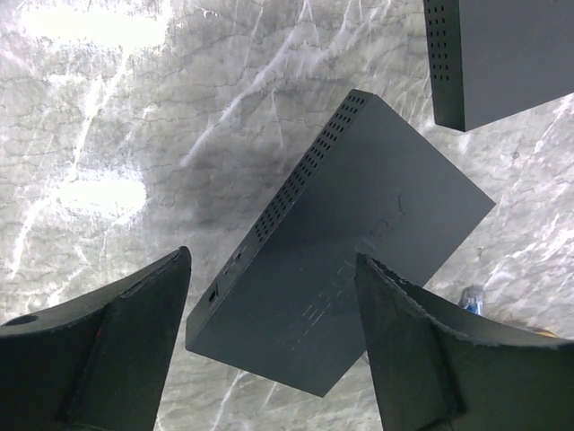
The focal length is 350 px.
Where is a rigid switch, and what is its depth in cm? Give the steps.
Position in the image: (359, 233)
Opposite edges: (232, 365), (427, 142)
Size in the image = √((427 − 232)² + (365 − 142)²) = 296 px
True size ≈ 15.6 cm
Depth = focal length × true size / size in the image = 350 × 15.6 / 296 = 18.4 cm
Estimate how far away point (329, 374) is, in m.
0.218
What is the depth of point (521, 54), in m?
0.158
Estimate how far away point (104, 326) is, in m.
0.081
